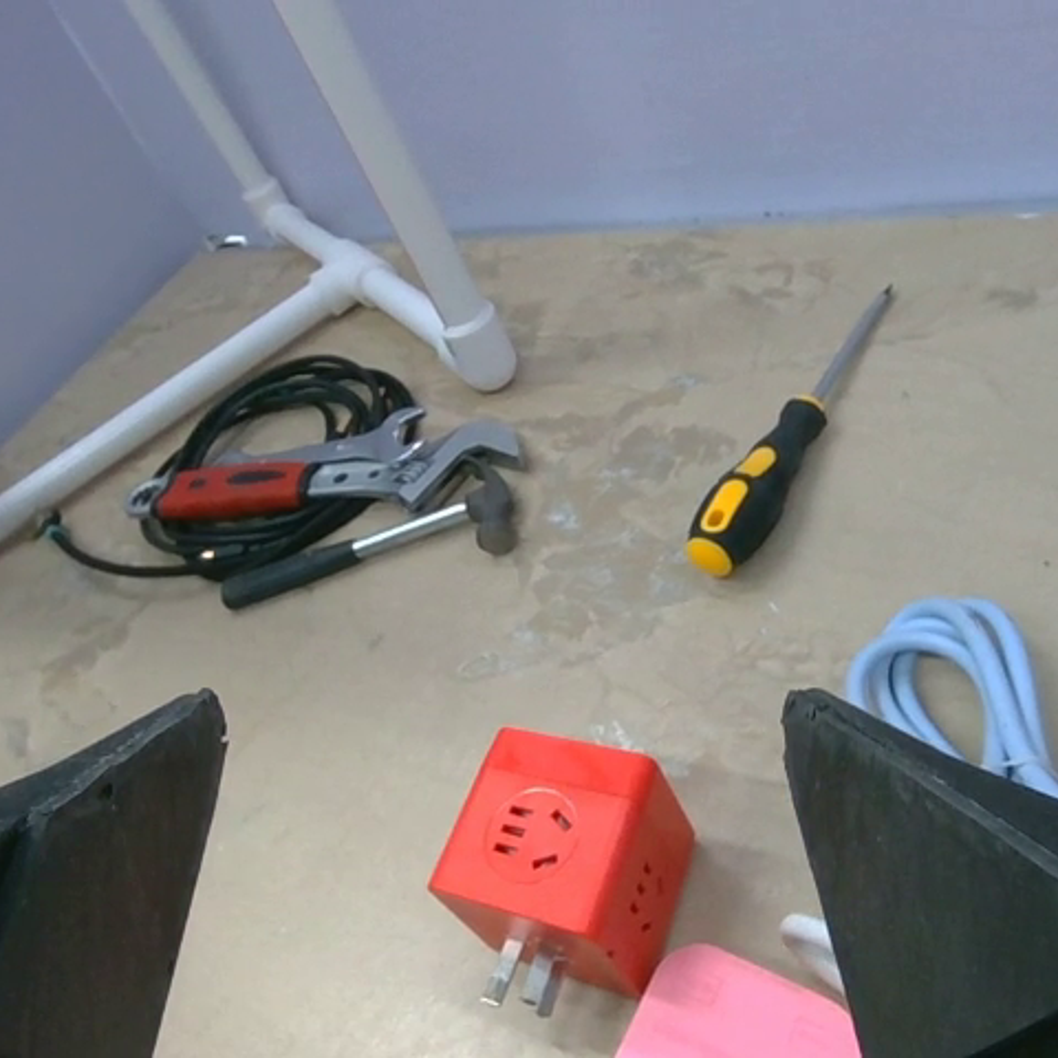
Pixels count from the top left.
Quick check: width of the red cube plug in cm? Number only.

7.8

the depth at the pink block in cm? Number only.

27.9

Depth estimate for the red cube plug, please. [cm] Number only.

28.3

